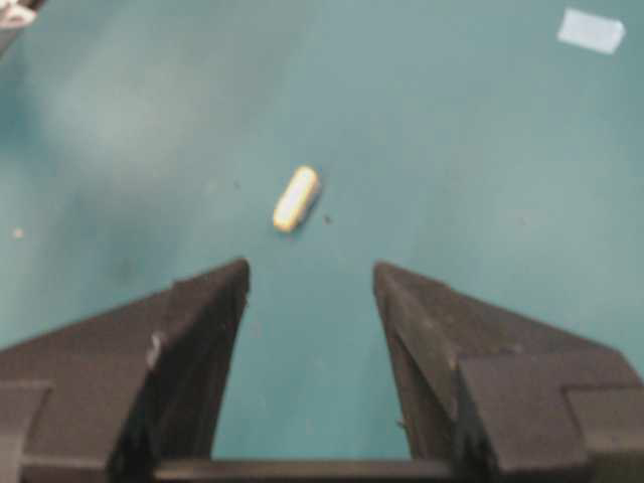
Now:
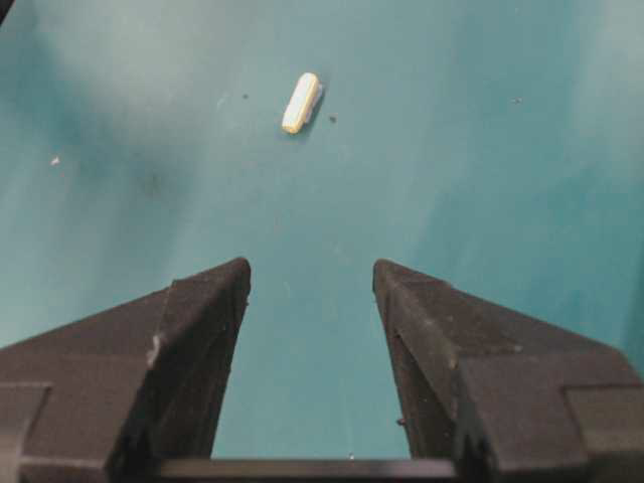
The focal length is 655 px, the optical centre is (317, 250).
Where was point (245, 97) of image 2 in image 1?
[235, 185]
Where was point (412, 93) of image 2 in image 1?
[414, 199]
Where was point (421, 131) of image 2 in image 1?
[421, 240]
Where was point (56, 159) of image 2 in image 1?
[20, 232]
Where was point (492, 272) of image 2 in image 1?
hidden
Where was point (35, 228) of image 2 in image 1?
out of view
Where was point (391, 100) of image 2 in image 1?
[392, 204]
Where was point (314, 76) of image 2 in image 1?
[312, 172]
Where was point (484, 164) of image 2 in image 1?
[487, 283]
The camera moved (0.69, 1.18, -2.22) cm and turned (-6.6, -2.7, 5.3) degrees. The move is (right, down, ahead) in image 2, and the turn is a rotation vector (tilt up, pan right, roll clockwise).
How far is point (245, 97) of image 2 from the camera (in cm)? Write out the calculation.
In image 1: (235, 185)
Lens distortion: small
With the camera's turn undone = (235, 185) rotated by (6.6, 2.7, -5.3) degrees = (256, 115)
Disparity in y = 115 − 97 = 18 px
Pixels from centre = 115 − 250 = -135 px
Depth = (focal length × move down − pixels from centre × move ahead) / disparity = (655 × 1.18 − (-135) × (-2.22)) / 18 = (772.9 − 299.7) / 18 = 473.2 / 18 = 26.3 cm
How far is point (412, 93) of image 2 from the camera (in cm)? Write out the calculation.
In image 1: (414, 199)
Lens distortion: small
With the camera's turn undone = (414, 199) rotated by (6.6, 2.7, -5.3) degrees = (439, 111)
Disparity in x = 439 − 412 = 27 px
Pixels from centre = 439 − 317 = 122 px
Depth = (focal length × move right − pixels from centre × move ahead) / disparity = (655 × 0.69 − 122 × (-2.22)) / 27 = (451.95 − (-270.84)) / 27 = 722.79 / 27 = 26.8 cm
